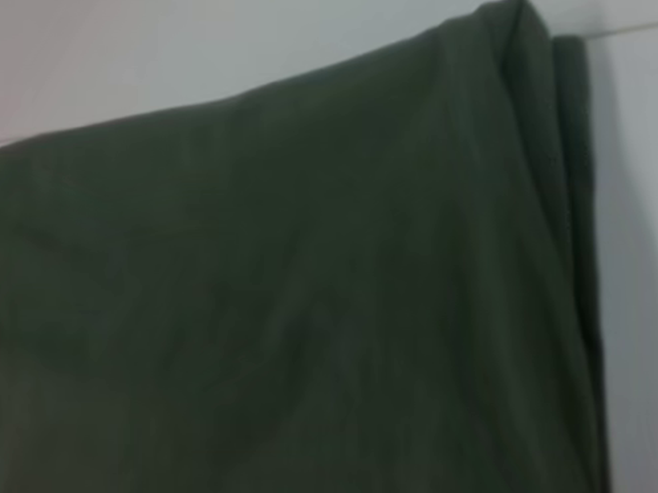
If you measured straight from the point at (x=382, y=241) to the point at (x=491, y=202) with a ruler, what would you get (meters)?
0.042 metres
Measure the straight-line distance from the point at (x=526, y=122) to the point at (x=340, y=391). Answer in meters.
0.110 metres
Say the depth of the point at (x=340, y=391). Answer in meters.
0.261 metres
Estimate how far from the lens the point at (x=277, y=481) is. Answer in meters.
0.256 metres
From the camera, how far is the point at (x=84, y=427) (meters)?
0.303 metres
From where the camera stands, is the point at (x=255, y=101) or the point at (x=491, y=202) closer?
the point at (x=491, y=202)
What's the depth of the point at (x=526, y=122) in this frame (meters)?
0.270 metres
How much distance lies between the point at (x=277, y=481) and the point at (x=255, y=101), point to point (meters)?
0.164 metres
